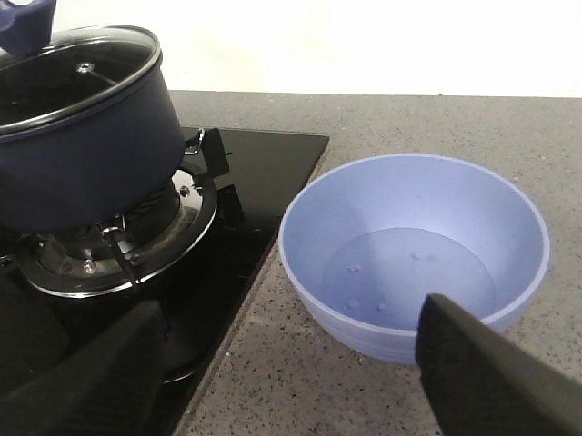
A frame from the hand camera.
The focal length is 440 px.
The spot at (347, 219) lies at roughly 13 in from the camera.
The spot at (114, 195) lies at roughly 12 in from the camera.
The spot at (406, 234) lies at roughly 13 in from the camera.
The spot at (475, 283) lies at roughly 11 in from the camera.
